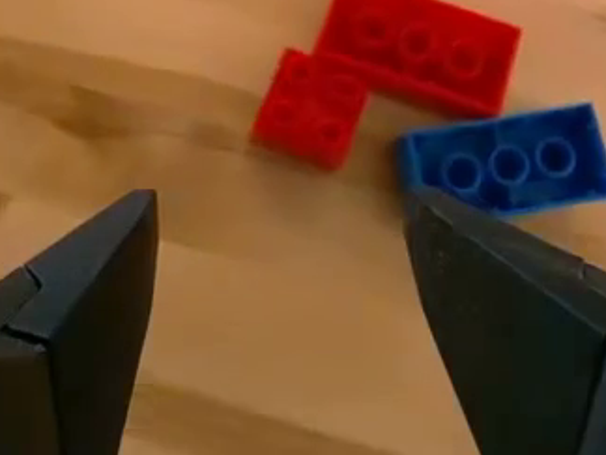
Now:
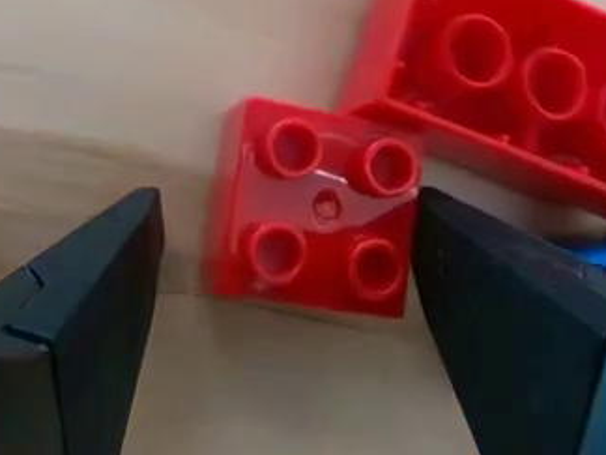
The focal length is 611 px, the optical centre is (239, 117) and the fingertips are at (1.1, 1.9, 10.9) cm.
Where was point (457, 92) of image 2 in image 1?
[364, 47]
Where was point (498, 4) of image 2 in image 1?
[386, 3]
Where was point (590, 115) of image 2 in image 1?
[440, 58]
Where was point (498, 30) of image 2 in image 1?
[385, 16]
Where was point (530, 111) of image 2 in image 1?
[404, 56]
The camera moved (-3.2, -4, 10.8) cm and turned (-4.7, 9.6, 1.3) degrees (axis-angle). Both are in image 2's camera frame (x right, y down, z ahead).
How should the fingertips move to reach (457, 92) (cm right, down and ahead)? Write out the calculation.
Match in image 1: (364, 47)
Lens distortion: small
With the camera's turn undone = (364, 47) rotated by (4.7, -9.6, -1.3) degrees = (259, -4)
Shift in x = 259 - 457 = -198 px
Pixels from centre = 259 - 239 = 20 px
Depth = (focal length * move right - pixels from centre * move ahead) / shift = (611 * (-3.2) - 20 * 10.8) / (-198) = (-1955.2 - 216) / (-198) = -2171.2 / (-198) = 11.0 cm
Right of the camera = (x - centre x) * depth / focal length = (457 - 239) * 11.0 / 611 = 3.9 cm
Down from the camera = (y - centre y) * depth / focal length = (92 - 117) * 11.0 / 611 = -0.5 cm
Offset = (right, down, depth) - fingertips = (3.9, -0.5, 11.0) - (1.1, 1.9, 10.9) = (2.8, -2.4, 0.1) cm
Is that point where the fingertips would close? no
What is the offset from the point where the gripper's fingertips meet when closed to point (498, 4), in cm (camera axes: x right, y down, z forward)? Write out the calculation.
Match in image 1: (386, 3)
Lens distortion: small
With the camera's turn undone = (386, 3) rotated by (4.7, -9.6, -1.3) degrees = (279, -48)
Shift in x = 279 - 498 = -219 px
Pixels from centre = 279 - 239 = 40 px
Depth = (focal length * move right - pixels from centre * move ahead) / shift = (611 * (-3.2) - 40 * 10.8) / (-219) = (-1955.2 - 432) / (-219) = -2387.2 / (-219) = 10.9 cm
Right of the camera = (x - centre x) * depth / focal length = (498 - 239) * 10.9 / 611 = 4.6 cm
Down from the camera = (y - centre y) * depth / focal length = (4 - 117) * 10.9 / 611 = -2.0 cm
Offset = (right, down, depth) - fingertips = (4.6, -2.0, 10.9) - (1.1, 1.9, 10.9) = (3.5, -3.9, 0.0) cm
Is that point where the fingertips would close? no
